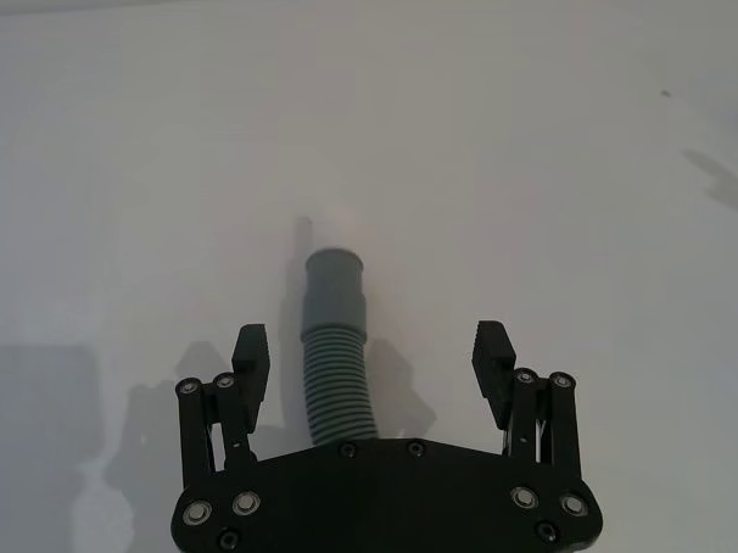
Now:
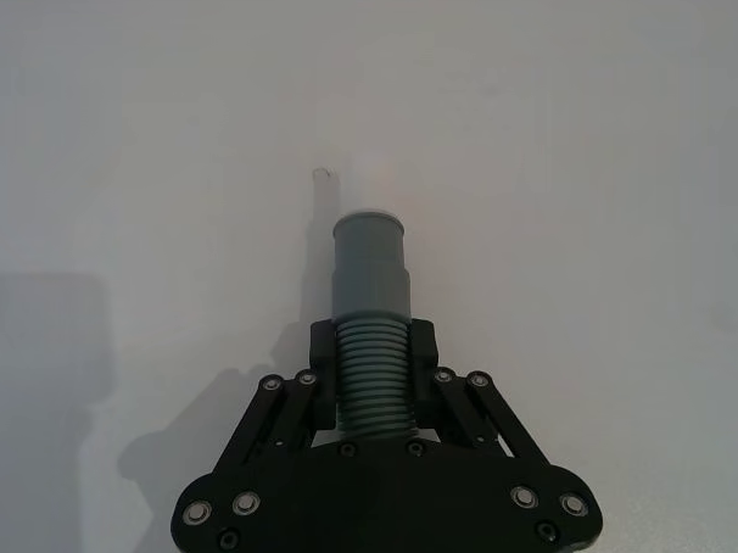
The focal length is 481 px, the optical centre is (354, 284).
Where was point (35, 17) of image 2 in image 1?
[84, 101]
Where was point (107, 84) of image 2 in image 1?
[135, 151]
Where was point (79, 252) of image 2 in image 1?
[104, 280]
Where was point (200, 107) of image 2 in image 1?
[208, 170]
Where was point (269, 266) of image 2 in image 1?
[256, 294]
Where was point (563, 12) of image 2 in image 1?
[511, 97]
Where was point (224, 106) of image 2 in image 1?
[227, 169]
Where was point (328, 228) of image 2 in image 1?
[302, 262]
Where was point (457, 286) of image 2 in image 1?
[411, 314]
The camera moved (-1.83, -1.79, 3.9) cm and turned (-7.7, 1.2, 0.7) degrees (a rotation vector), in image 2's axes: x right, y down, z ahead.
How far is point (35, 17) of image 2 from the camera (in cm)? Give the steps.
Match in image 1: (84, 101)
Lens distortion: small
With the camera's turn undone = (84, 101) rotated by (7.7, -1.2, -0.7) degrees = (50, 23)
Disparity in x = 50 - 35 = 15 px
Pixels from centre = 50 - 354 = -304 px
Depth = (focal length * move right - pixels from centre * move ahead) / disparity = (481 * (-1.83) - (-304) * 3.9) / 15 = (-880.23 - (-1185.6)) / 15 = 305.37 / 15 = 20.4 cm
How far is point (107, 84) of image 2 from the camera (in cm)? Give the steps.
Match in image 1: (135, 151)
Lens distortion: small
With the camera's turn undone = (135, 151) rotated by (7.7, -1.2, -0.7) degrees = (110, 79)
Disparity in y = 79 - 84 = -5 px, too small to triangulate
Depth ~ 20.3 cm
